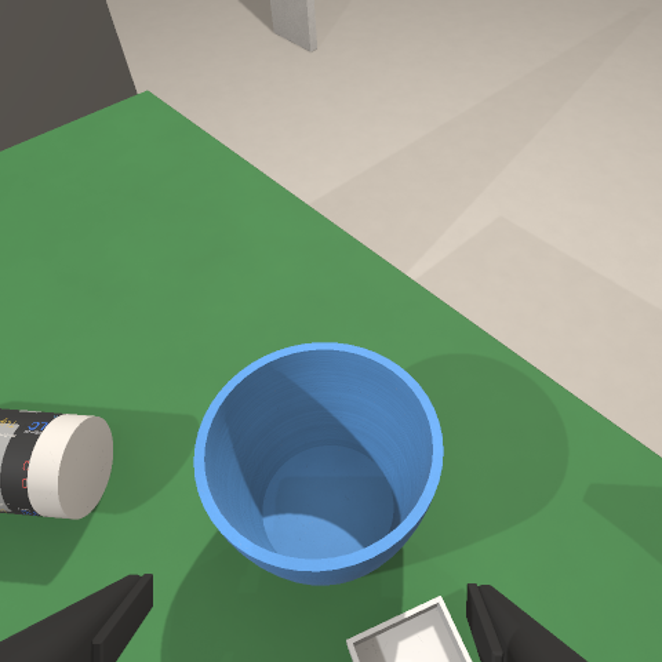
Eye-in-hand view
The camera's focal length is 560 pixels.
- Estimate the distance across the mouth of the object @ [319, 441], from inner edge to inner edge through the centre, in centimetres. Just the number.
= 9.7
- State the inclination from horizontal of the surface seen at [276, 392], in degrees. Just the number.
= 82
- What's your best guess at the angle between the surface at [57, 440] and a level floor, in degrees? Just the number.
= 3
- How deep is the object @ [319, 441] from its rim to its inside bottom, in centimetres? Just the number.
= 7.4
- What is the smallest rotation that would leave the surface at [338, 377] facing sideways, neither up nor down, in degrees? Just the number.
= 7
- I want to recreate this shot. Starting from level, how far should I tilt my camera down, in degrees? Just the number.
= 52
